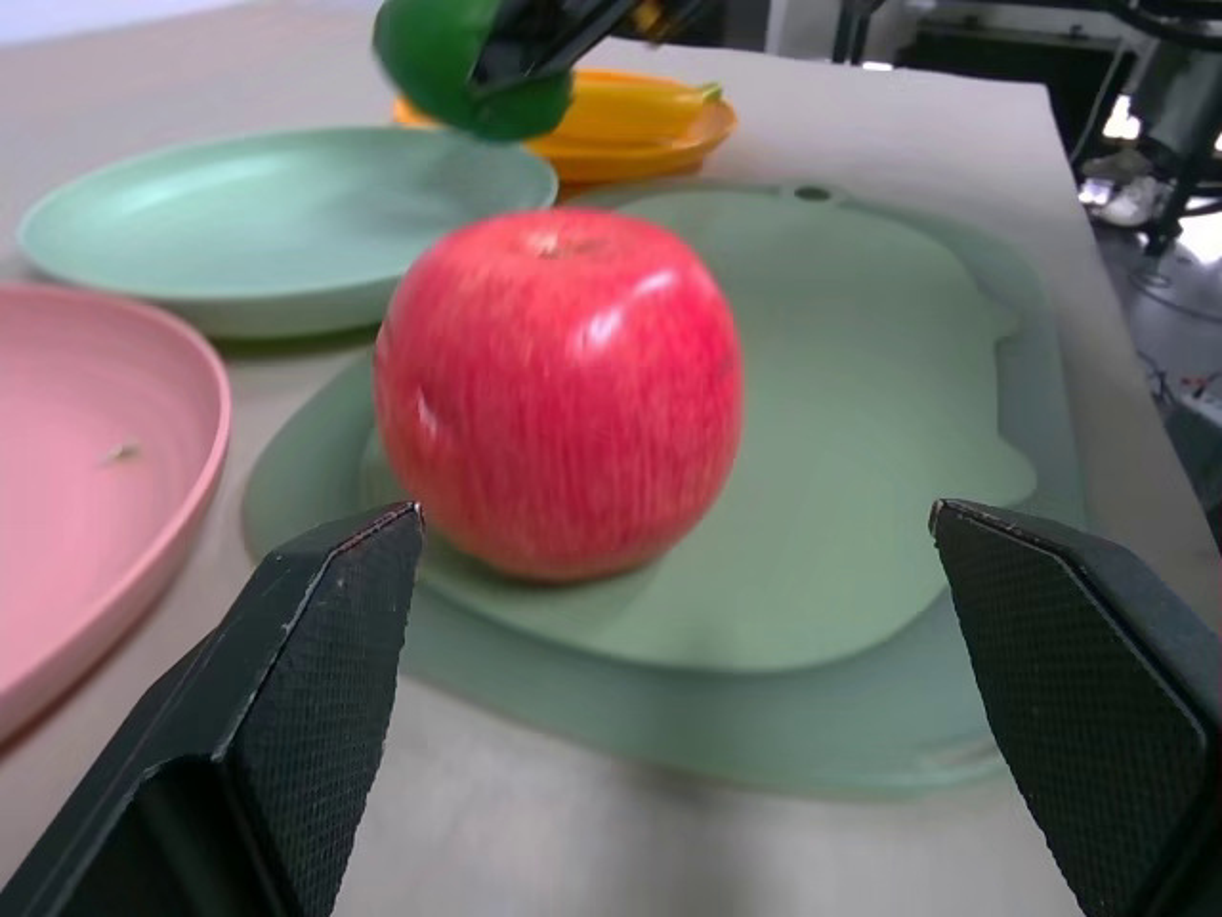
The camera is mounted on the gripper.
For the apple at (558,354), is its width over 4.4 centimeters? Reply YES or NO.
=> YES
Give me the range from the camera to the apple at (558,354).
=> 129 millimeters
